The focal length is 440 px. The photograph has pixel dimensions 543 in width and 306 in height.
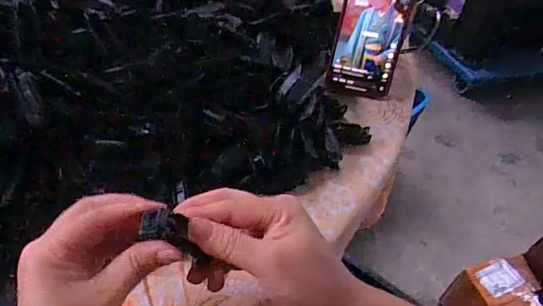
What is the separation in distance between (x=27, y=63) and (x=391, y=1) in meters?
0.379

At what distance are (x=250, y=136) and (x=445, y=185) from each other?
3.774 feet

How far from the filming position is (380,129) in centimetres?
49.7

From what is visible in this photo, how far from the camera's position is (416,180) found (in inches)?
56.87

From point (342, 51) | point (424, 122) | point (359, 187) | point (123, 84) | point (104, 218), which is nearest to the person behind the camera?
point (104, 218)

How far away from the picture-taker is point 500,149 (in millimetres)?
1450

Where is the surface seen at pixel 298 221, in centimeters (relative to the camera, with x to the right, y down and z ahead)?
(1.6, 4.2, 27.0)

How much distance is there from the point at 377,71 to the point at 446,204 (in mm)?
960

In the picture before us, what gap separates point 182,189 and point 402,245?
105.0cm

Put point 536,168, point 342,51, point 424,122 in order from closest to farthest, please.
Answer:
point 342,51
point 536,168
point 424,122

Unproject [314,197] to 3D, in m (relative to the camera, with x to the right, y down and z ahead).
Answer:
(0.039, 0.043, 0.420)

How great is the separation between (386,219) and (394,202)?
0.071 meters

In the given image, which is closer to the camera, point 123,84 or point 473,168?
point 123,84

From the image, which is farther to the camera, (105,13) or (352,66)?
(352,66)

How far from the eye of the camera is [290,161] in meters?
0.415

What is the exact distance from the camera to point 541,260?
1.033 meters

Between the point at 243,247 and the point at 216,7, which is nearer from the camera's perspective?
the point at 243,247

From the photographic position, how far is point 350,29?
1.697 feet

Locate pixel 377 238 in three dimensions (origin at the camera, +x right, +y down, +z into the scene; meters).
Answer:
(0.312, 0.256, 1.319)

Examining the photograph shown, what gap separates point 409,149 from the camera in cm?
149.9

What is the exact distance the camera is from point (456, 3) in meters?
1.470

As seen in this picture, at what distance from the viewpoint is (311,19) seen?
55.7cm

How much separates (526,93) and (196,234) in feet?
4.865
